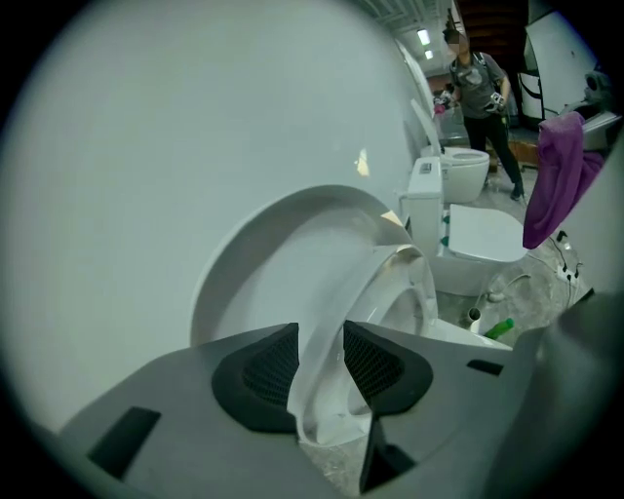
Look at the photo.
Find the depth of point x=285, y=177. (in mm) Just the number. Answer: 449
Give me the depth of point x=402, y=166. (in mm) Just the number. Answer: 991
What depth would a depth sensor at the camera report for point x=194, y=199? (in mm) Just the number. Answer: 295
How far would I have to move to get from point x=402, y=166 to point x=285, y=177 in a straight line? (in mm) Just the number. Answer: 1035
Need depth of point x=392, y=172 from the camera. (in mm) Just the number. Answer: 882
